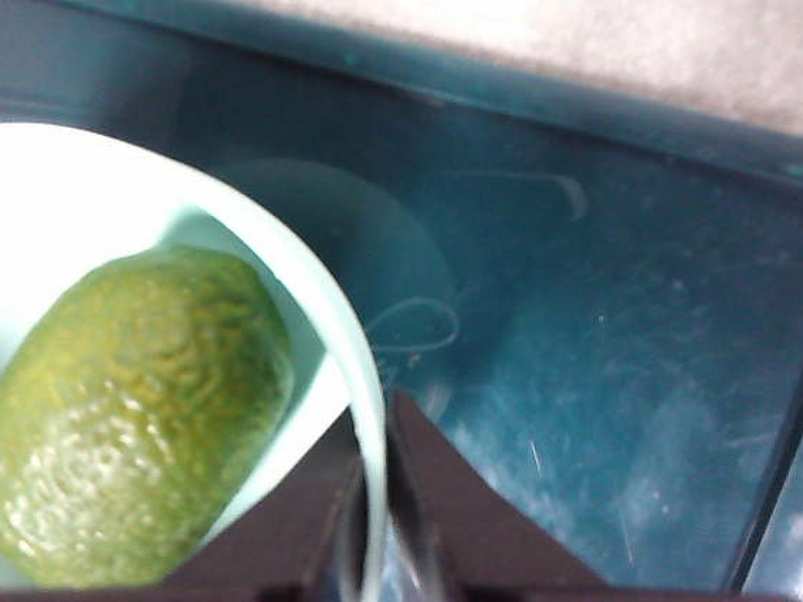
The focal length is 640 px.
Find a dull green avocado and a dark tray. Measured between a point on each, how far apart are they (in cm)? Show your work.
Dull green avocado: at (125, 418), depth ~ 10.9 cm
Dark tray: at (593, 276), depth ~ 14.3 cm
Difference in the image plane ~ 9.4 cm
Depth difference = 14.3 - 10.9 = 3.4 cm
Straight-line distance = sqrt(difference in the image plane**2 + depth difference**2) = sqrt(9.4**2 + 3.4**2) = 10.0 cm
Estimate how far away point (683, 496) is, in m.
0.14
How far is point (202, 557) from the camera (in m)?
0.07
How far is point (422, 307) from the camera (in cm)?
15.1
